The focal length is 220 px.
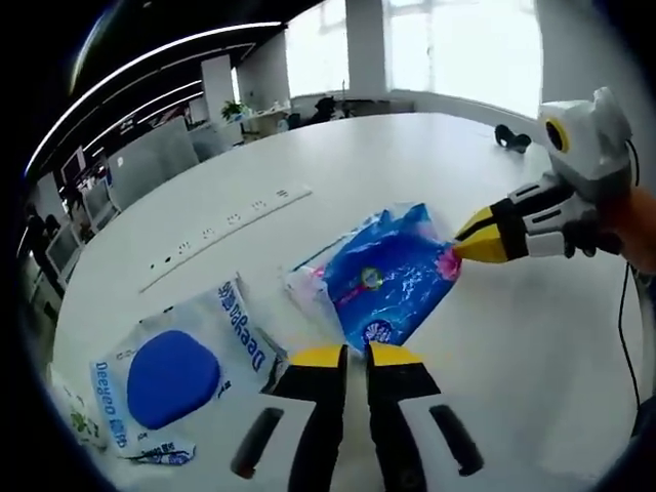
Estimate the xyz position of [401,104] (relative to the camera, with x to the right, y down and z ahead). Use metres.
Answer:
(0.527, -1.507, 1.780)

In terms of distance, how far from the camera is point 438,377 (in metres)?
0.117

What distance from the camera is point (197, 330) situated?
0.447 ft

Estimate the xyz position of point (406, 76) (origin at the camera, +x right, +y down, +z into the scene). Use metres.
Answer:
(0.641, -1.977, 1.773)

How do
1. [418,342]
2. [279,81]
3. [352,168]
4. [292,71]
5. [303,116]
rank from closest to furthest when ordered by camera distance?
[418,342], [352,168], [303,116], [292,71], [279,81]

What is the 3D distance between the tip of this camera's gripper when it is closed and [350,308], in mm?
29

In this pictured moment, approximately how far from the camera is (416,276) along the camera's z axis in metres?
0.168

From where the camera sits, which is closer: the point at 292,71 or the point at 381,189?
the point at 381,189

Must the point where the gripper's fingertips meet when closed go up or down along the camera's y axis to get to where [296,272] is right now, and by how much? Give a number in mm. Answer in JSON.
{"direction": "up", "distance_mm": 33}

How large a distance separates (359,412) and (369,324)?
6.1 cm

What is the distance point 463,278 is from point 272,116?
11.714 ft

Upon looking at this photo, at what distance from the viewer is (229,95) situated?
3.502m

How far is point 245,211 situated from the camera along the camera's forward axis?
0.287 metres

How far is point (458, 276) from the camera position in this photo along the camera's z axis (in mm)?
177

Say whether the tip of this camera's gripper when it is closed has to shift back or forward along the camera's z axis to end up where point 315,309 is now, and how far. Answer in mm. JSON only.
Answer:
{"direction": "forward", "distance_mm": 39}

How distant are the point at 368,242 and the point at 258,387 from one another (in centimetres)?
13.1

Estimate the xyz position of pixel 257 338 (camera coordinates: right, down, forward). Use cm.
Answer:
(-5.8, 5.5, 12.2)

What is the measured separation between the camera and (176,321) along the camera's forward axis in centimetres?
13.8

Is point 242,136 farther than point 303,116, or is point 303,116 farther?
point 242,136

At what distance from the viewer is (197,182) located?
1.418 ft

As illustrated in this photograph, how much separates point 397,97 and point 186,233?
2.528 meters

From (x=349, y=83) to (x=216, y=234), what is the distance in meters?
3.031

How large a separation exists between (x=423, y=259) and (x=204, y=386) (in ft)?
0.652

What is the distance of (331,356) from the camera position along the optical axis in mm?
93

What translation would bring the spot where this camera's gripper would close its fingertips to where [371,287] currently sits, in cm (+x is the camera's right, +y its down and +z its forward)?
(1.9, -2.5, 3.5)

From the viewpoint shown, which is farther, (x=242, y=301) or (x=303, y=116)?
(x=303, y=116)

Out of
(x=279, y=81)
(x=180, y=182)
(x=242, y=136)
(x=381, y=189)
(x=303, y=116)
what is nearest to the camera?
(x=381, y=189)
